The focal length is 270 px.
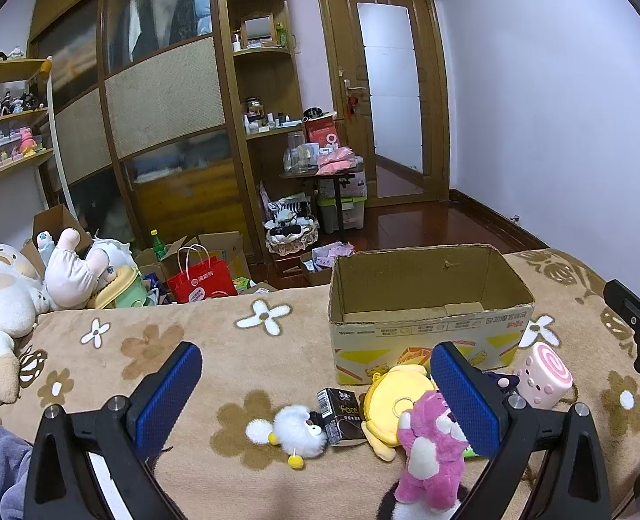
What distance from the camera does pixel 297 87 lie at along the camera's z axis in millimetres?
1282

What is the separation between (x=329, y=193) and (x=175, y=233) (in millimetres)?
930

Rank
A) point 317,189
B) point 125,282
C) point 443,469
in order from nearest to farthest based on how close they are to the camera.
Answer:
point 443,469, point 125,282, point 317,189

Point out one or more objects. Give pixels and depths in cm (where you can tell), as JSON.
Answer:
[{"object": "black carton", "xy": [342, 416], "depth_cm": 24.5}, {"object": "pink swirl-roll plush", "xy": [540, 370]}, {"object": "flowered beige blanket", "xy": [217, 367], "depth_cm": 36.1}, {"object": "white fluffy chick", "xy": [296, 429], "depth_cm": 23.2}, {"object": "red bag", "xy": [201, 280], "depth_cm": 92.9}, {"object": "pink plush bear", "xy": [430, 458], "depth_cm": 17.1}]

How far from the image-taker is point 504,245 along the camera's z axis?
143.2cm

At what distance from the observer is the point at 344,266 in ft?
1.279

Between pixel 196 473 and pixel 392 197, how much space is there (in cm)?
213.7

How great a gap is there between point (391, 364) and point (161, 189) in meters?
1.467

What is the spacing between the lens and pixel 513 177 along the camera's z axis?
1.323 metres

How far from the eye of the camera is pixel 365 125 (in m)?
1.746

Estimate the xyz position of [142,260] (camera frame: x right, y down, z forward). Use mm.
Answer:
(-804, -2, 1048)

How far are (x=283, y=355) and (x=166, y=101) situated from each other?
129.7 cm

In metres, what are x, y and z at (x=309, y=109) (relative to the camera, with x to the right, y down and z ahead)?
(-0.062, -0.965, 1.552)

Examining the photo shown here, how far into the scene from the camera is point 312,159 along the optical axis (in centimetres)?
126.7

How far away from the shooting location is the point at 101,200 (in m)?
1.250

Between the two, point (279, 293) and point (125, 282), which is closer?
point (279, 293)

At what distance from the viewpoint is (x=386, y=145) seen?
74.02 inches

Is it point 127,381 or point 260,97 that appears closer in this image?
point 127,381
